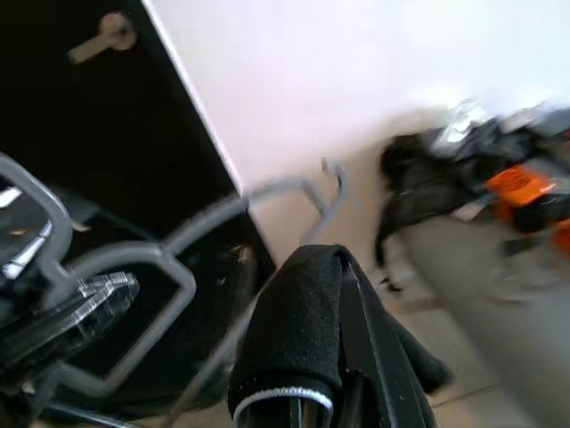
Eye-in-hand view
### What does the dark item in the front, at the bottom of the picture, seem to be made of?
It seems to be made of soft fabric.

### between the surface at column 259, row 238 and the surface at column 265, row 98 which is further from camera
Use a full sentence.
Measured from the camera, the farther of the surface at column 259, row 238 and the surface at column 265, row 98 is the surface at column 259, row 238.

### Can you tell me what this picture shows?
A tilted, blurry indoor view shows dark cloth in front of a grey tubular rack, with a black door with a handle on the left, a pale wall behind, and a grey surface holding black and orange items on the right.

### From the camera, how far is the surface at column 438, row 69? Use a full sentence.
In camera coordinates, the surface at column 438, row 69 has a depth of 27.9in.

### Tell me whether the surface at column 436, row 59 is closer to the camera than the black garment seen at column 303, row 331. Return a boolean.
false

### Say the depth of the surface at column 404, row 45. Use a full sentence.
The photo places the surface at column 404, row 45 at a depth of 26.6in.

